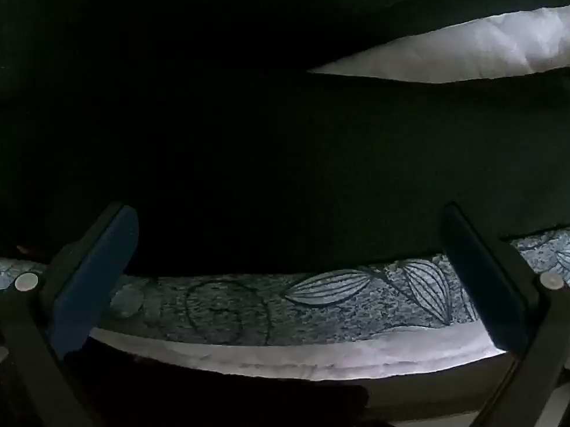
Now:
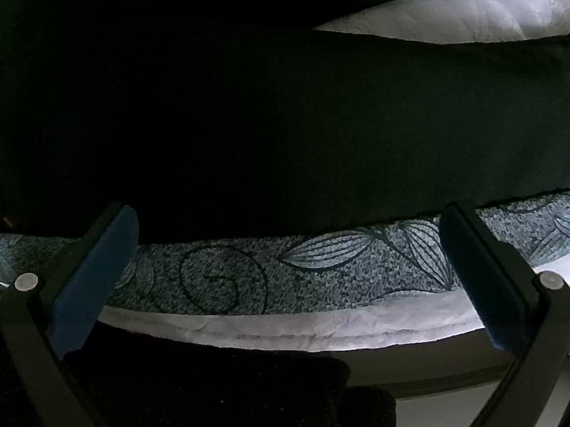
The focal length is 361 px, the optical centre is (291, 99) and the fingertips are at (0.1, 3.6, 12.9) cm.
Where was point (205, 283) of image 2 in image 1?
[210, 315]
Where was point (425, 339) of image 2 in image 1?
[425, 370]
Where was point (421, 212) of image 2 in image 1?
[421, 252]
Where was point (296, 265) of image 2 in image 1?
[297, 301]
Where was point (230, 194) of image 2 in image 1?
[235, 233]
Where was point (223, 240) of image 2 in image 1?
[227, 276]
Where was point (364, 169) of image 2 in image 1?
[365, 211]
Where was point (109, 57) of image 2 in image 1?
[120, 95]
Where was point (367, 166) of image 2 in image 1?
[368, 207]
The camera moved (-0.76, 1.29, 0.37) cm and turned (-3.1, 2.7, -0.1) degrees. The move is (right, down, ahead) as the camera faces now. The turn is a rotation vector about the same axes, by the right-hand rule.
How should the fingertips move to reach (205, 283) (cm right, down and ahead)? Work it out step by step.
Match in image 1: (210, 315)
Lens distortion: too large to triangulate
Estimated depth ≈ 18.2 cm
Right of the camera ≈ -4.9 cm
Down from the camera ≈ 10.4 cm
From the fingertips = (right, down, depth) − fingertips = (-4.9, 10.4, 18.2) − (0.1, 3.6, 12.9) = (-5.0, 6.8, 5.3) cm
If I closed now, would that point be between the fingertips? no
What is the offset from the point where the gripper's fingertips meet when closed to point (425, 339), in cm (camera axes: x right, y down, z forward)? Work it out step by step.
Match in image 1: (425, 370)
Lens distortion: too large to triangulate
Estimated depth ≈ 18.4 cm
Right of the camera ≈ 8.7 cm
Down from the camera ≈ 15.6 cm
From the fingertips = (right, down, depth) − fingertips = (8.7, 15.6, 18.4) − (0.1, 3.6, 12.9) = (8.6, 12.0, 5.5) cm
If I closed now, would that point be between the fingertips? no
